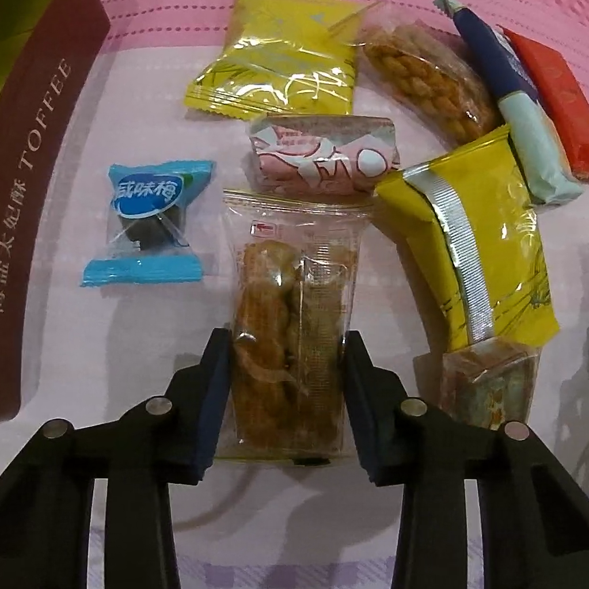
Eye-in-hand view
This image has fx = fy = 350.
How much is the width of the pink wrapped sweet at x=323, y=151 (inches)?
1.1 in
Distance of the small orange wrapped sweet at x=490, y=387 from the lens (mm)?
94 mm
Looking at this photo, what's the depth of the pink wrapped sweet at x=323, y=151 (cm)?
10.9 cm
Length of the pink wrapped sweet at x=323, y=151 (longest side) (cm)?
4.7 cm
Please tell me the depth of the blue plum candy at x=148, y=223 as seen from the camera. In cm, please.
11.7 cm
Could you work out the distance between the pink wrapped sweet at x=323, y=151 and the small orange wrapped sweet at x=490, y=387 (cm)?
9.4 cm
